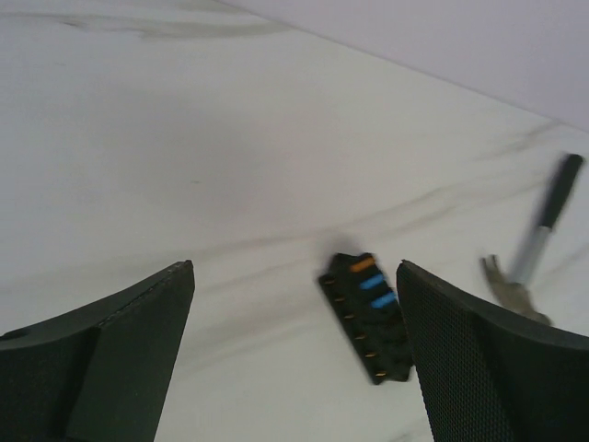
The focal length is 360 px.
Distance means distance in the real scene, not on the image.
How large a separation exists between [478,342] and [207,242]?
8.81 inches

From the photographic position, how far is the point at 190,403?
23.8cm

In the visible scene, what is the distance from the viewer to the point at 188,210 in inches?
11.18

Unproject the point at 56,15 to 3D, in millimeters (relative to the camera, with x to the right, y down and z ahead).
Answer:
(-207, -181, 311)

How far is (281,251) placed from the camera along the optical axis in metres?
0.29

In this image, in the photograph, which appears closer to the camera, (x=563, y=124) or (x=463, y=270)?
(x=463, y=270)

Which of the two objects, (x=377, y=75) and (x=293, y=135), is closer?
(x=293, y=135)

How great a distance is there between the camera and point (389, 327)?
0.27 meters

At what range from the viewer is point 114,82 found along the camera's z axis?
30.5 centimetres

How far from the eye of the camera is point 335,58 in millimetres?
388

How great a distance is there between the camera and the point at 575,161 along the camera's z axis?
42.7 centimetres

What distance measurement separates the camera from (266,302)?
27.6cm

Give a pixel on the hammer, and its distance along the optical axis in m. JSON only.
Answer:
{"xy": [534, 253], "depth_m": 0.361}

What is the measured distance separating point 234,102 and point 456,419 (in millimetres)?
304

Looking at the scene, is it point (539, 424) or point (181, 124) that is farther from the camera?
point (181, 124)

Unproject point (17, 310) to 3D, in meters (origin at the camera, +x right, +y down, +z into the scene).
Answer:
(-0.178, 0.057, 0.229)

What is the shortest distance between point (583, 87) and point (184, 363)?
0.54 metres

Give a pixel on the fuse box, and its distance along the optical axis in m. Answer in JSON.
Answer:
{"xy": [368, 315], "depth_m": 0.269}

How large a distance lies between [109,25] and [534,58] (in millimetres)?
460
